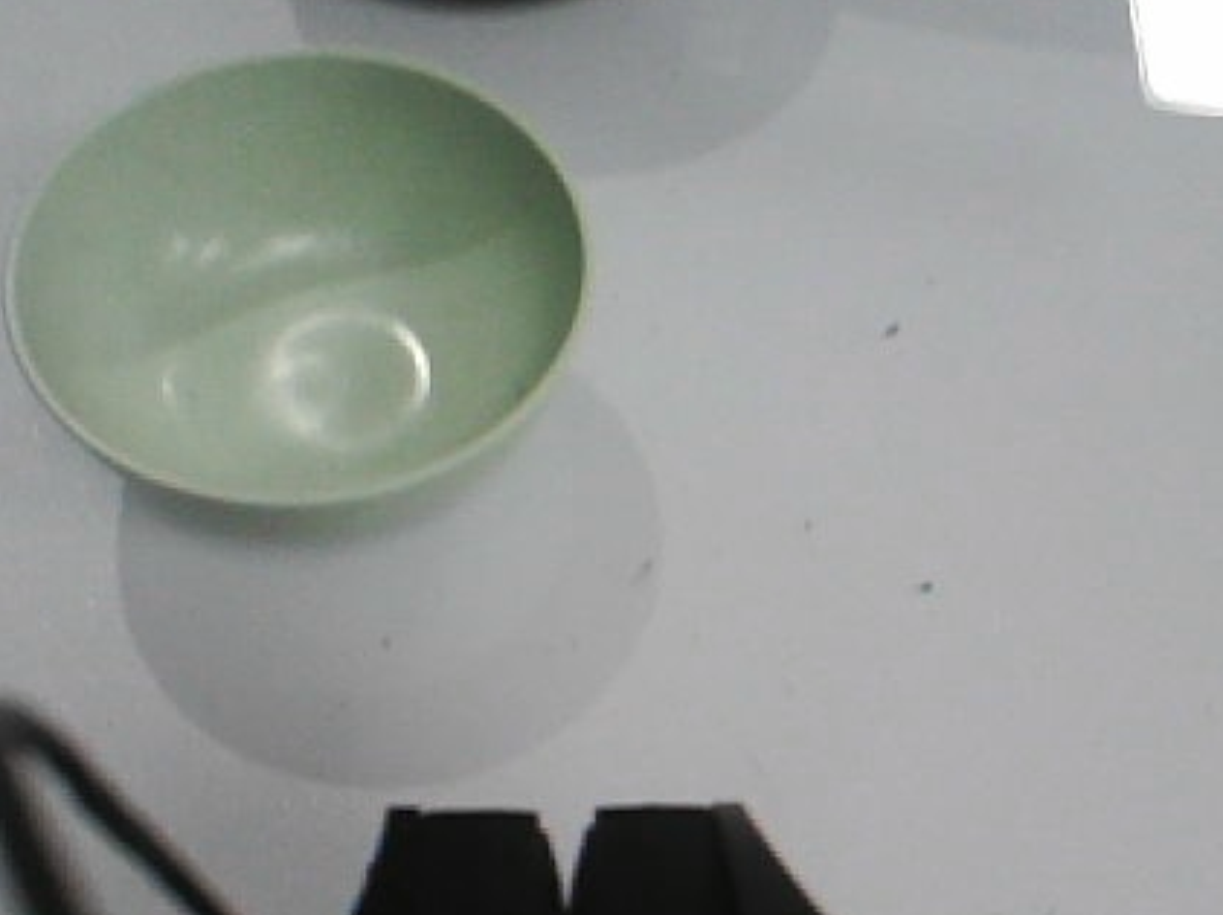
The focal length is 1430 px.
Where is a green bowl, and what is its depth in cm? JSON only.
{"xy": [294, 286], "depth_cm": 40.1}
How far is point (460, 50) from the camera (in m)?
0.44
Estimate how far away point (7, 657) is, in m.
0.34
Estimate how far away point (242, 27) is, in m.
0.45
